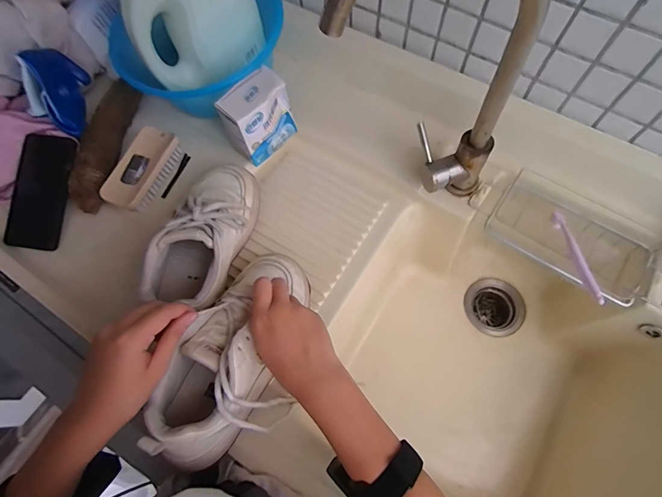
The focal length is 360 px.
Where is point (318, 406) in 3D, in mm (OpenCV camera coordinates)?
(-11, 136, 312)

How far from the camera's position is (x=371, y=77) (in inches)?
23.70

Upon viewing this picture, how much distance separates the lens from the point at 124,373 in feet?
0.979

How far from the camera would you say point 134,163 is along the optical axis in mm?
531

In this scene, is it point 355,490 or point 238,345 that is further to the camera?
point 238,345

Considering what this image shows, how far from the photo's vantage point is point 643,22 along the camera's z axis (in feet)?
1.273

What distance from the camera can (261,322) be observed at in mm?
344

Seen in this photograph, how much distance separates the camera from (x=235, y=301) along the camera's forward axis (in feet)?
1.308

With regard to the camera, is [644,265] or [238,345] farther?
[644,265]

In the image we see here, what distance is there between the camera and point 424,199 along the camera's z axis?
549mm

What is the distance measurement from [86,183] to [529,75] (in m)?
0.632

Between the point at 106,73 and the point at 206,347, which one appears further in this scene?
the point at 106,73

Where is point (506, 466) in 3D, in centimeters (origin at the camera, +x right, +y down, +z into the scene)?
(27.4, 34.1, 56.8)

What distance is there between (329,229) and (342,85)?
25.7 cm

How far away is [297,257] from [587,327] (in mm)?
457

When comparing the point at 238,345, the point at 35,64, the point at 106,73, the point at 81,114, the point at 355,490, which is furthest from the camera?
the point at 106,73

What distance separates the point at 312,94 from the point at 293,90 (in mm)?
35

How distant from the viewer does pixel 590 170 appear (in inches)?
20.16

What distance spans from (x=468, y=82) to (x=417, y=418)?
1.778 ft

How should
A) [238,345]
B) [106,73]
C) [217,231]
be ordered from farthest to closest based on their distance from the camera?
[106,73]
[217,231]
[238,345]

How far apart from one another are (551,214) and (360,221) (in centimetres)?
28.2

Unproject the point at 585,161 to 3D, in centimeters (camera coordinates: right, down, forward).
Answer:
(35.9, -12.2, 51.1)

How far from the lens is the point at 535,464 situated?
562mm
